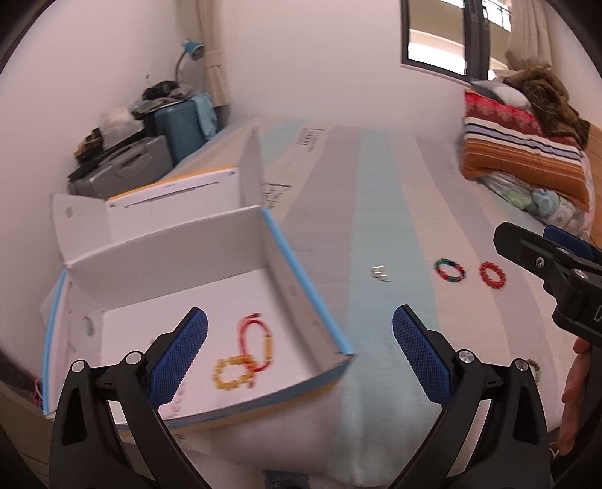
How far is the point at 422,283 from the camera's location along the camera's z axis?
1.165 feet

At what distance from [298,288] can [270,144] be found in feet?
2.76

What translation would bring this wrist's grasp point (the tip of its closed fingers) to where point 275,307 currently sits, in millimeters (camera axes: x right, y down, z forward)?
(-34, 53, 196)

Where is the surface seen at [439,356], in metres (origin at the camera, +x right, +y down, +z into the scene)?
(0.051, 0.040, 0.066)

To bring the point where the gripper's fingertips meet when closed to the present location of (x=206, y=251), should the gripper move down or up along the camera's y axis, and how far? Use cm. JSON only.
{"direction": "up", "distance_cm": 2.8}

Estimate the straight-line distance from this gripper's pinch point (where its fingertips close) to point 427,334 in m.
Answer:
0.07

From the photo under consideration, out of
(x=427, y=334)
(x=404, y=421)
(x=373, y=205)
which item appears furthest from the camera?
(x=373, y=205)

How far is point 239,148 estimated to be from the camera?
87.8 cm

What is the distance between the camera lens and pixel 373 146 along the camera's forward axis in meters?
0.91

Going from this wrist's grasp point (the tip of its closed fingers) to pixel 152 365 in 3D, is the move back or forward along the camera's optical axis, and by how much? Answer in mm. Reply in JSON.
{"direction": "back", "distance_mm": 69}

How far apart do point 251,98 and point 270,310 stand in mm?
1246

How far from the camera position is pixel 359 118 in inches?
42.25

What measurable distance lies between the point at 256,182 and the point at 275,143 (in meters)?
0.68

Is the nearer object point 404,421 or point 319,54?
point 404,421

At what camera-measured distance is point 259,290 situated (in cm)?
35.0

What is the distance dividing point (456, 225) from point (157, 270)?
661mm

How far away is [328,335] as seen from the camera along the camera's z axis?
187 mm

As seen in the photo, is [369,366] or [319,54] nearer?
[369,366]

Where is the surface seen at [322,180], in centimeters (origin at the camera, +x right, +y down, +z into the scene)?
(6.9, -19.8, 66.8)

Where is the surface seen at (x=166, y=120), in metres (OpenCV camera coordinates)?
(-0.588, -0.558, 0.785)

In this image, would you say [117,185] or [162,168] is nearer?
[117,185]

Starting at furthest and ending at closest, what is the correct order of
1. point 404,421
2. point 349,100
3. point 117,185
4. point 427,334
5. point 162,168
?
point 349,100
point 162,168
point 117,185
point 404,421
point 427,334

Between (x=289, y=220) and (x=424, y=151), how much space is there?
2.713 ft

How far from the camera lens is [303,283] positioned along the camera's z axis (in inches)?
8.62

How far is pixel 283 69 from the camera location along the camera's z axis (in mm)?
972

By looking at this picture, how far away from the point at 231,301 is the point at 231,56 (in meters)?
1.34

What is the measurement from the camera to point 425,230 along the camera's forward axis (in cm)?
47.8
